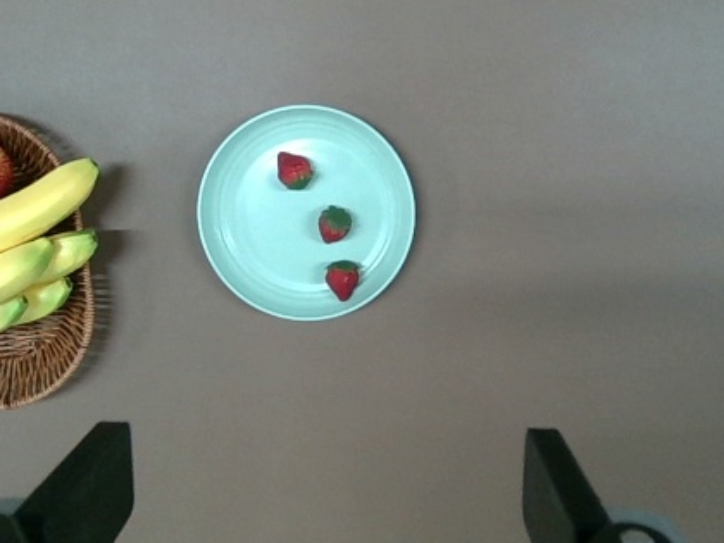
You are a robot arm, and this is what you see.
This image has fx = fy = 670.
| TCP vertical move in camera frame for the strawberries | Up |
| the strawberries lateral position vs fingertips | Left: 6 centimeters |
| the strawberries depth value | 60 centimeters |
